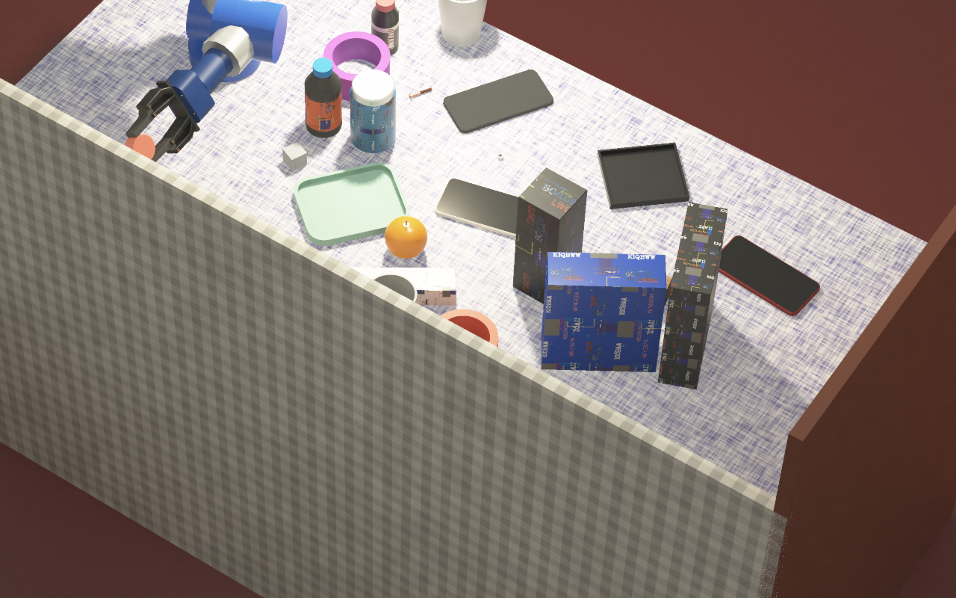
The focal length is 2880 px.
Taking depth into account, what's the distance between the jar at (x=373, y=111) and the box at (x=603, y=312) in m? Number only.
0.52

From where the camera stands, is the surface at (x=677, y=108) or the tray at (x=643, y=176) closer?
tray at (x=643, y=176)

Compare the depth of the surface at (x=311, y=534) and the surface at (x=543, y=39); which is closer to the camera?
surface at (x=311, y=534)

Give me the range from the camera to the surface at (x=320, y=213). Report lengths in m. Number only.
4.33

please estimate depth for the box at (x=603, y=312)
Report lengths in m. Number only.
4.05

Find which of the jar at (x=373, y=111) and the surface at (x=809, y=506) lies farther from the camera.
jar at (x=373, y=111)

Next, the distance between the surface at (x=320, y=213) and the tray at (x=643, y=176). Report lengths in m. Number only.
0.50

